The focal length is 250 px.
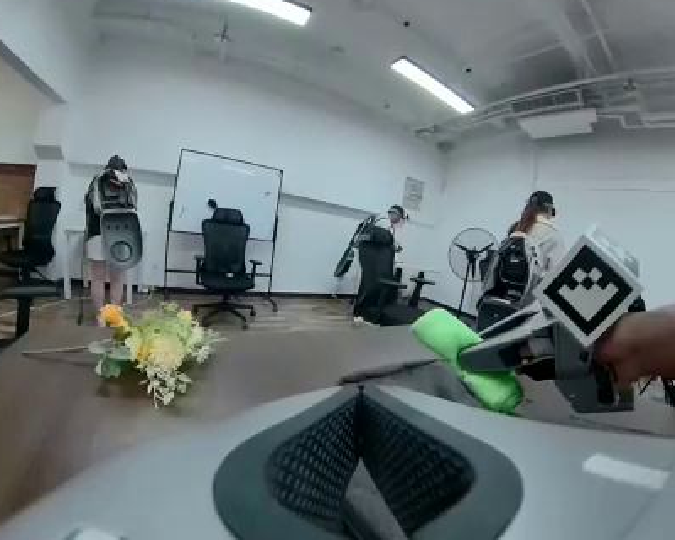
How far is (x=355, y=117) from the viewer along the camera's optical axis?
3.411m

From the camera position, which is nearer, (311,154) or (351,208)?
(311,154)

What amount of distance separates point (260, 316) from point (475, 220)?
348.0 cm

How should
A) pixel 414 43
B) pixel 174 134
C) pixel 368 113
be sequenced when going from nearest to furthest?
pixel 414 43, pixel 174 134, pixel 368 113

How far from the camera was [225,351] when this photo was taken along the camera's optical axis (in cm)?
46.1

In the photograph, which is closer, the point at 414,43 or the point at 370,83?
the point at 414,43

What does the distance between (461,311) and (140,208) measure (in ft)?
15.004

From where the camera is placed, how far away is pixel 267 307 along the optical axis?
3.005 m

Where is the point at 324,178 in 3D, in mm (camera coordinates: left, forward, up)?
(183, 3402, 1273)

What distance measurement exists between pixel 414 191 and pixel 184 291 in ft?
12.307

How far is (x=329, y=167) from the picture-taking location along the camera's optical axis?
3407 millimetres

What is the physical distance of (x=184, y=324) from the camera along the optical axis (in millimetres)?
379

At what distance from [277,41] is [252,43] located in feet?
1.028

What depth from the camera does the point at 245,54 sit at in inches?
97.84

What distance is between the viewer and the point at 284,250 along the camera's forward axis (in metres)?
3.395

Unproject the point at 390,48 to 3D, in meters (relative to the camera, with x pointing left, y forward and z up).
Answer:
(-0.576, 2.330, 2.568)

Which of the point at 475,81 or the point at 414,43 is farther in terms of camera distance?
the point at 475,81

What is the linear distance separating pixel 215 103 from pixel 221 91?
7.02 inches

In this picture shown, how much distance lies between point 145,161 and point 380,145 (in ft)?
10.505

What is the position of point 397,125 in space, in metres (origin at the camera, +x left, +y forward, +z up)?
(-0.957, 3.752, 2.368)

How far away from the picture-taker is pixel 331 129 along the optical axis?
3.302m

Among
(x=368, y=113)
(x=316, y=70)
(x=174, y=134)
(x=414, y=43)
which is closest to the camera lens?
(x=414, y=43)

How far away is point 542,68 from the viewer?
1931 millimetres
